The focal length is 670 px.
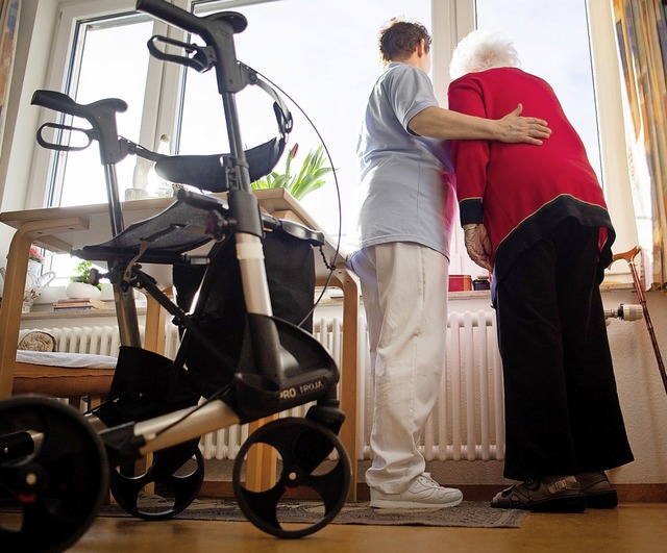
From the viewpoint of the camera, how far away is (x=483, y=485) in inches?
88.3

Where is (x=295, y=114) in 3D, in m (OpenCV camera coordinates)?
(-0.17, -0.73, 3.02)

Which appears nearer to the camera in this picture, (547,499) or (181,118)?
(547,499)

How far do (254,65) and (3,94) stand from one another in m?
1.16

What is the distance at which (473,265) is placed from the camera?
2.61m

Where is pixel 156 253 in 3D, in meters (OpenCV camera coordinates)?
(-0.33, -0.04, 1.25)

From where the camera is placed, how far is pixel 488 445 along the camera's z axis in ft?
7.16

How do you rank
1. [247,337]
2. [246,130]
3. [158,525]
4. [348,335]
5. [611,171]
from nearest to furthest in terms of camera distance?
1. [247,337]
2. [158,525]
3. [348,335]
4. [611,171]
5. [246,130]

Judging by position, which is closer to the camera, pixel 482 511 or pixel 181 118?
pixel 482 511

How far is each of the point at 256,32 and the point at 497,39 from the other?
171 centimetres

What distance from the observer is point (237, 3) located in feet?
10.9

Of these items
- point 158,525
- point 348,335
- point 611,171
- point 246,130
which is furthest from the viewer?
point 246,130

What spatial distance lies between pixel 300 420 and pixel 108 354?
173 centimetres

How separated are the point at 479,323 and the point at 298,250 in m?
1.17

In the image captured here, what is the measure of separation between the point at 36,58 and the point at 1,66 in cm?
34

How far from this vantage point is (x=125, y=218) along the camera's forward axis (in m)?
1.68

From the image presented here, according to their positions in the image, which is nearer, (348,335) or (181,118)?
(348,335)

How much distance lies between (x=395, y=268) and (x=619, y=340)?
1.02m

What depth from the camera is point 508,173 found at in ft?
5.39

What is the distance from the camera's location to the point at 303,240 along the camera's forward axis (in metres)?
1.26

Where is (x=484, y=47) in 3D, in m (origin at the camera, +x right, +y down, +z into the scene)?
(0.43, -0.65, 1.91)

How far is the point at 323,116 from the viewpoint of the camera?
10.0 ft

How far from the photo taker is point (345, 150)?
2.97 meters
